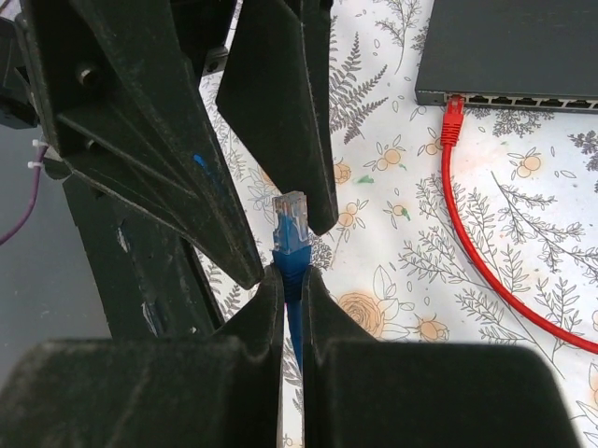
By what amount is the red plug at pixel [452, 117] deeper than the blue plug at pixel [291, 219], in cm? Digits only.
12.4
Tell me the distance between the red plug at pixel [452, 117] and the blue plug at pixel [291, 219]. [cm] Digits only.
18.2
From where this photo was taken, how far away is the point at [271, 90], in cm? Digits only.
12.9
Q: distance between the point at [271, 90] and the point at [486, 141], in cm? Digits only.
19.4
farther from camera: the point at [156, 308] or the point at [220, 45]?
point at [156, 308]
